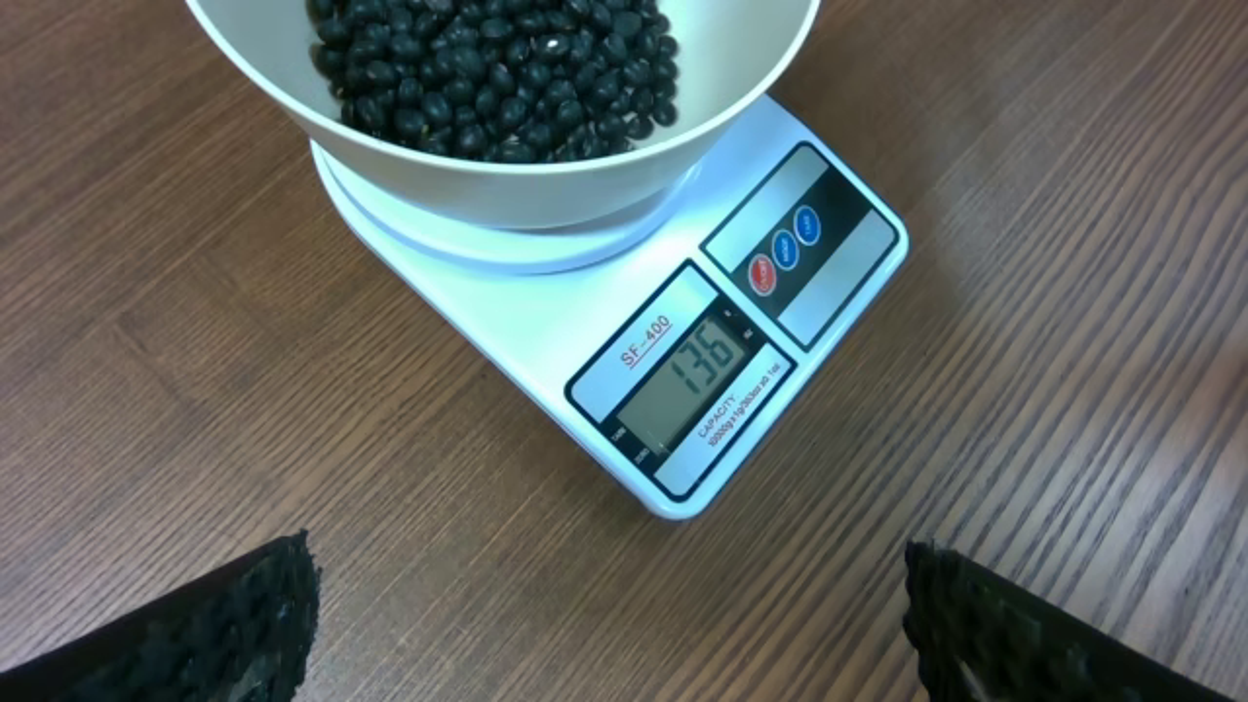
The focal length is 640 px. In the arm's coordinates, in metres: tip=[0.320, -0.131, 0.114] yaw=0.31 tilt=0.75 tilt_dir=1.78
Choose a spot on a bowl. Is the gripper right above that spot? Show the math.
Bowl: at (738, 36)
Going straight down, the gripper lands at: (586, 555)
Error right in the image ≈ 0.042 m
Error up in the image ≈ 0.163 m
Image right, in the arm's axes = (cos(yaw), sin(yaw)) = (cos(0.31), sin(0.31)) = (0.952, 0.305)
Image up, in the arm's axes = (-sin(yaw), cos(yaw)) = (-0.305, 0.952)
Move = error right · image right + error up · image up = 0.042 · (0.952, 0.305) + 0.163 · (-0.305, 0.952) = (-0.010, 0.168) m
Goal = tip + move = (0.320, -0.131) + (-0.010, 0.168) = (0.310, 0.037) m
Distance to move = √((-0.010)² + 0.168²) = 0.168 m
Lined up (within 0.02 m)? 0.168 ≥ 0.02, so no
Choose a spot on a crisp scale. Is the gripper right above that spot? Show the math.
Crisp scale: at (665, 314)
Going straight down, the gripper lands at: (586, 555)
Error right in the image ≈ 0.025 m
Error up in the image ≈ 0.081 m
Image right, in the arm's axes = (cos(yaw), sin(yaw)) = (cos(0.31), sin(0.31)) = (0.952, 0.305)
Image up, in the arm's axes = (-sin(yaw), cos(yaw)) = (-0.305, 0.952)
Move = error right · image right + error up · image up = 0.025 · (0.952, 0.305) + 0.081 · (-0.305, 0.952) = (-0.001, 0.085) m
Goal = tip + move = (0.320, -0.131) + (-0.001, 0.085) = (0.319, -0.046) m
Distance to move = √((-0.001)² + 0.085²) = 0.085 m
Lined up (within 0.02 m)? 0.085 ≥ 0.02, so no
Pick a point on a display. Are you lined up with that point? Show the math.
Display: at (695, 371)
Going straight down, the gripper lands at: (586, 555)
Error right in the image ≈ 0.036 m
Error up in the image ≈ 0.062 m
Image right, in the arm's axes = (cos(yaw), sin(yaw)) = (cos(0.31), sin(0.31)) = (0.952, 0.305)
Image up, in the arm's axes = (-sin(yaw), cos(yaw)) = (-0.305, 0.952)
Move = error right · image right + error up · image up = 0.036 · (0.952, 0.305) + 0.062 · (-0.305, 0.952) = (0.015, 0.070) m
Goal = tip + move = (0.320, -0.131) + (0.015, 0.070) = (0.335, -0.061) m
Distance to move = √(0.015² + 0.070²) = 0.072 m
Lined up (within 0.02 m)? 0.072 ≥ 0.02, so no
